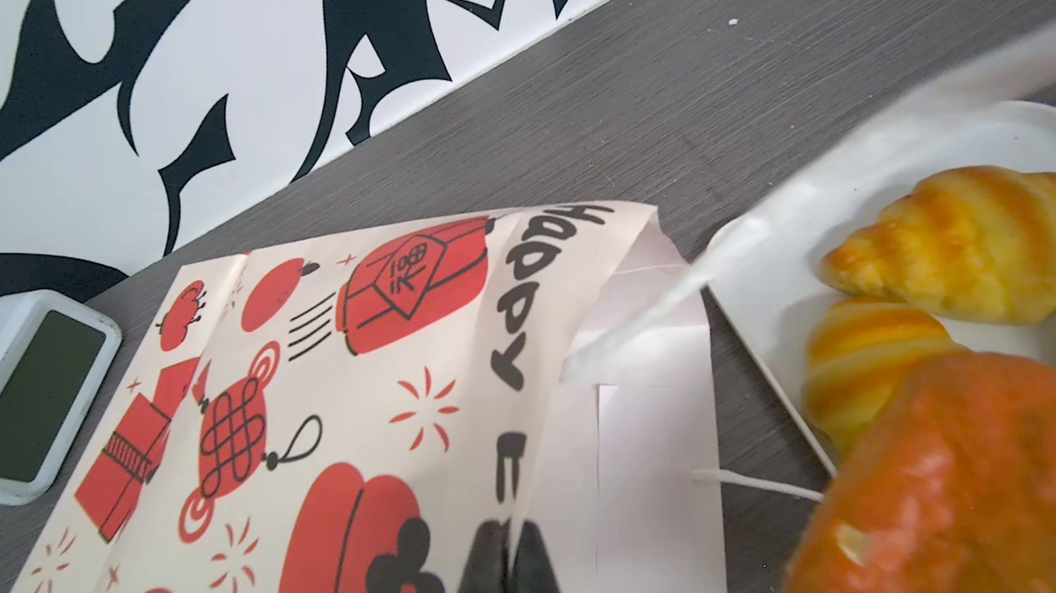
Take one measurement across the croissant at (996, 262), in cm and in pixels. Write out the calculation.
Physical size ≈ 6.9 cm
Edge pixels: (990, 323), (1006, 170)
Apparent size = √((1006 - 990)² + (323 - 170)²) = 154 px
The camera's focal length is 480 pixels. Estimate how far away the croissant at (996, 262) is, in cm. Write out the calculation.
Distance = focal length · physical size / apparent size = 480 · 6.9 / 154 = 21.5 cm
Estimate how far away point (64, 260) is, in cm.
45.6
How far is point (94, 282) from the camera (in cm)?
48.1
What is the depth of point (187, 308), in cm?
28.0
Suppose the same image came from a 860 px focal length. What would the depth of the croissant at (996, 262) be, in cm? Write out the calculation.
Distance = focal length · physical size / apparent size = 860 · 6.9 / 154 = 38.5 cm
